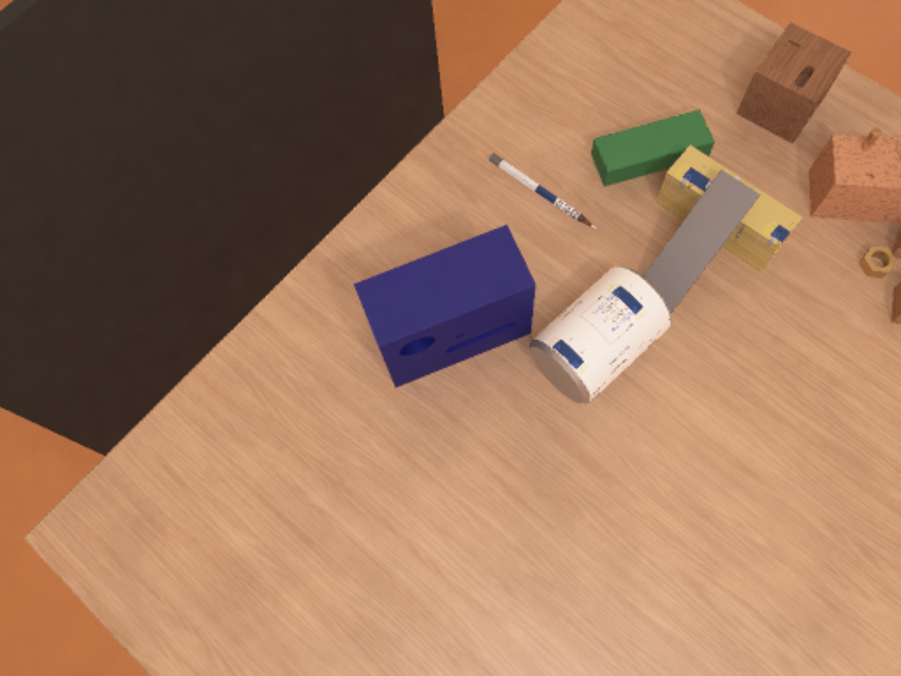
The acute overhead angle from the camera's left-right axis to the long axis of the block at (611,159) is 16 degrees.
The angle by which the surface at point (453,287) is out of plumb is 90 degrees.
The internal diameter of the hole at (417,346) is 1.3 inches.
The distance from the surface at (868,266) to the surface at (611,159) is 10.2 inches.
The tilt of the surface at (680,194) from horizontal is 89 degrees.
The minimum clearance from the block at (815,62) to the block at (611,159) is 1.8 inches.
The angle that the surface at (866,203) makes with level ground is 90 degrees.
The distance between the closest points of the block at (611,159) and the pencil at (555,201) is 1.5 inches.
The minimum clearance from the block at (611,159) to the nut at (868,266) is 6.9 inches.
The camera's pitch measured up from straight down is 20 degrees.
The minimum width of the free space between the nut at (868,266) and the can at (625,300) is 8.0 inches.
